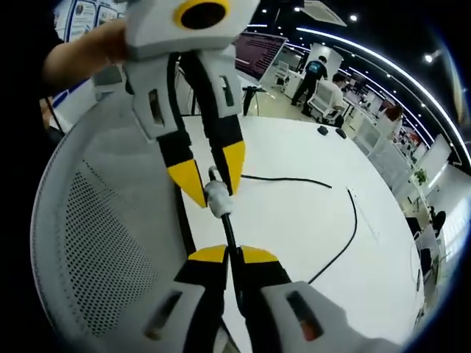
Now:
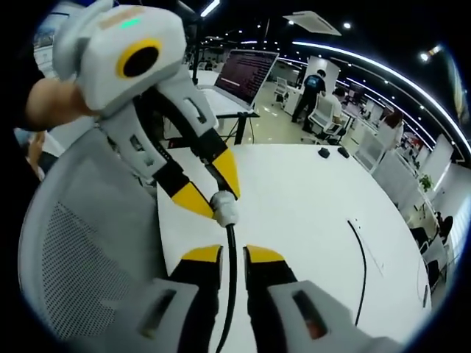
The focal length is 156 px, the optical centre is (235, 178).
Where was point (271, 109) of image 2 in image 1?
[270, 92]
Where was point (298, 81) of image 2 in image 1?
[299, 66]
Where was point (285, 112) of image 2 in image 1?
[284, 95]
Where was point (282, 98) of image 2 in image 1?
[283, 82]
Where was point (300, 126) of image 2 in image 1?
[299, 109]
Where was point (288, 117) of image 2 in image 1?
[287, 100]
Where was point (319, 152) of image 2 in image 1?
[318, 130]
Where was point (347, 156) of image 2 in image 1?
[345, 137]
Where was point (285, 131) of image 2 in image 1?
[285, 113]
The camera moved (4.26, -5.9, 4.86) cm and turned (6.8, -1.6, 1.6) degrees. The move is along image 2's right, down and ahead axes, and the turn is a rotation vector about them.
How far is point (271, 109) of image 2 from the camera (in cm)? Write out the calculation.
Same point in image 1: (270, 92)
Lens distortion: too large to triangulate
Depth by eye: about 366.5 cm
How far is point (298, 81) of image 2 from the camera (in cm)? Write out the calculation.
Same point in image 1: (299, 66)
Lens distortion: too large to triangulate
Depth by eye: about 438.7 cm
